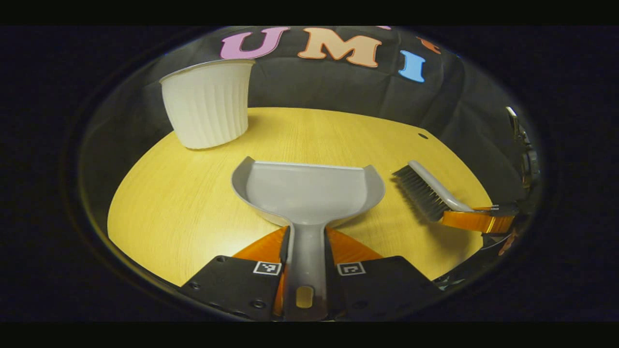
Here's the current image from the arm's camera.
Depth-wise, the yellow desktop at column 193, row 203 or point column 349, row 264: which comes first?
point column 349, row 264

Report the point-to-point distance between the grey dustpan at column 309, row 193 and the yellow desktop at column 193, row 203. Give it in centimetres.
15.8

Can you tell how far the grey dustpan at column 309, row 193 is from the camera in centimetres?
18.8

Looking at this photo, what's the depth of the small grey broom at column 425, row 191 in centimetres?
16.8

